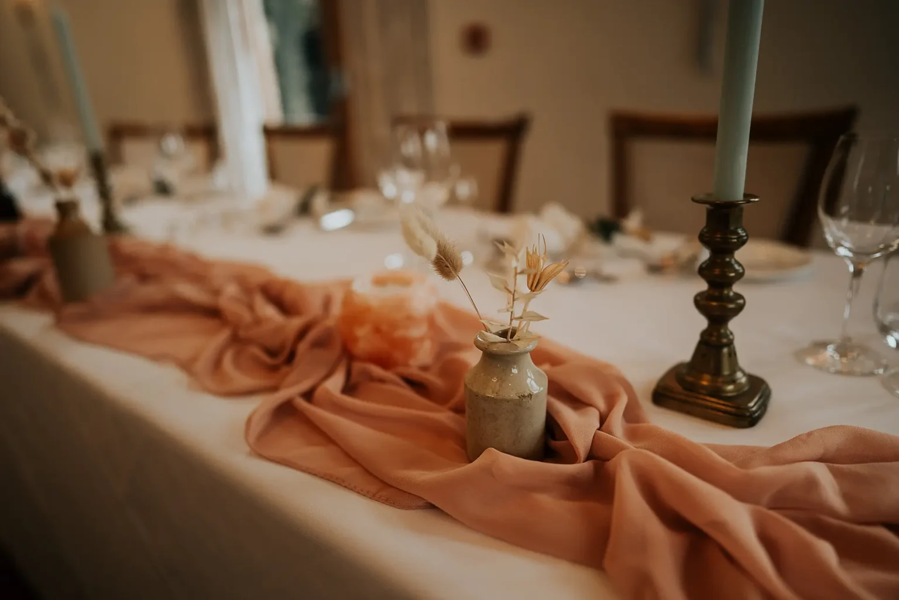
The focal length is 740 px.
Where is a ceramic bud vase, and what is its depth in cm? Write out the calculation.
Position in the image: (505, 401)
Edge pixels: (501, 332), (509, 453)
Size in the image = √((509 - 501)² + (453 - 332)²) = 121 px
Actual size ≈ 8.5 cm
Depth = focal length · actual size / size in the image = 740 · 8.5 / 121 = 52.0 cm
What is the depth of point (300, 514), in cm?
52.2
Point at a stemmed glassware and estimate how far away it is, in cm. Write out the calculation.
Position in the image: (419, 164)
Edge pixels: (415, 203), (424, 117)
Size in the image = √((424 - 415)² + (203 - 117)²) = 86 px
Actual size ≈ 13.2 cm
Depth = focal length · actual size / size in the image = 740 · 13.2 / 86 = 113.6 cm
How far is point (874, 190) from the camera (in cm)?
62.1
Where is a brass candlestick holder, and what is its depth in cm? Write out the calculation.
Position in the image: (716, 342)
Edge pixels: (712, 419), (723, 201)
Size in the image = √((723 - 712)² + (419 - 201)²) = 218 px
Actual size ≈ 17.6 cm
Depth = focal length · actual size / size in the image = 740 · 17.6 / 218 = 59.7 cm
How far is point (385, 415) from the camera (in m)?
0.595
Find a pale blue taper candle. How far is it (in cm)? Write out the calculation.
Position in the image: (77, 81)
Edge pixels: (56, 7), (97, 151)
Size in the image = √((97 - 56)² + (151 - 7)²) = 150 px
Actual size ≈ 23.0 cm
Depth = focal length · actual size / size in the image = 740 · 23.0 / 150 = 113.5 cm
